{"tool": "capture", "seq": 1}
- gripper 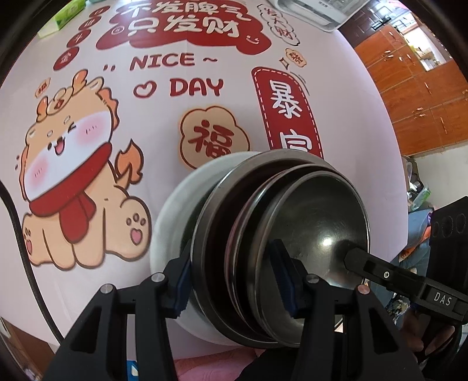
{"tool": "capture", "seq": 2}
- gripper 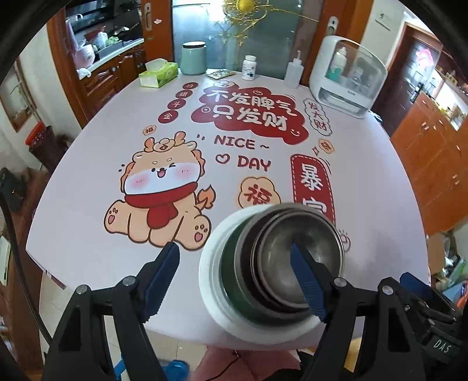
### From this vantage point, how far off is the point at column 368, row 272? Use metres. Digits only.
0.270

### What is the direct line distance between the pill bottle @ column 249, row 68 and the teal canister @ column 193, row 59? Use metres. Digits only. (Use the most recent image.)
0.222

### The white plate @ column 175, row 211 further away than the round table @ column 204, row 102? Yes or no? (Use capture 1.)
No.

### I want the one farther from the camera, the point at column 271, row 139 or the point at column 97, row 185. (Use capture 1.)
point at column 271, row 139

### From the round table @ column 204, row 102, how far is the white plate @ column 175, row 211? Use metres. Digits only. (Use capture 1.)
0.136

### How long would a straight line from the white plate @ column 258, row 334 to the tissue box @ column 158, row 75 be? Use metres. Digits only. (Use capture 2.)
0.757

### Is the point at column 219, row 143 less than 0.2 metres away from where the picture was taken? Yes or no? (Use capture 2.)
No.

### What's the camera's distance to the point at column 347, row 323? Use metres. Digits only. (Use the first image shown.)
0.055

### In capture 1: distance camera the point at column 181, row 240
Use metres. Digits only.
0.157

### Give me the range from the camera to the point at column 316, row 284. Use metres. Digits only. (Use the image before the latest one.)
0.070

